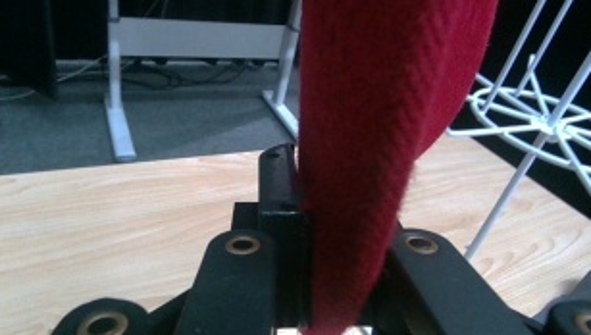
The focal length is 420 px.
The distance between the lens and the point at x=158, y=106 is 178.7cm.
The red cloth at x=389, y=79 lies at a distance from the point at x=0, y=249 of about 39.0cm.
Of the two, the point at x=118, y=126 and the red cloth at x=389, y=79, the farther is the point at x=118, y=126.
